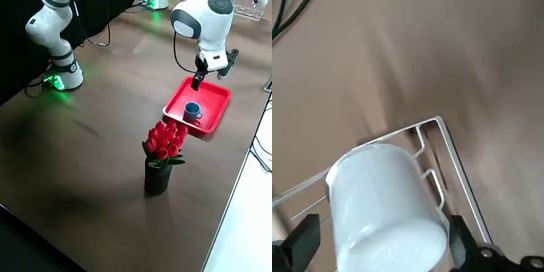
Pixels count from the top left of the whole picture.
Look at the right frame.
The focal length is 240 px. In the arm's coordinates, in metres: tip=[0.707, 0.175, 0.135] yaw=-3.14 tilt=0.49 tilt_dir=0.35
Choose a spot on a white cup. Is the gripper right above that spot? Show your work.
White cup: pixel (385, 212)
Going straight down, the gripper lands at: (385, 219)
Error right in the picture ~ 0.017 m
Error up in the picture ~ 0.027 m
Picture right, in the arm's axes = (cos(yaw), sin(yaw)) = (cos(-3.14), sin(-3.14)) = (-1.000, -0.002)
Picture up, in the arm's axes = (-sin(yaw), cos(yaw)) = (0.002, -1.000)
Move = error right * picture right + error up * picture up = 0.017 * (-1.000, -0.002) + 0.027 * (0.002, -1.000) = (-0.017, -0.027) m
Goal = tip + move = (0.707, 0.175) + (-0.017, -0.027) = (0.690, 0.148) m
Distance to move = sqrt((-0.017)**2 + (-0.027)**2) = 0.032 m
Lined up (within 0.02 m)? 0.032 >= 0.02, so no
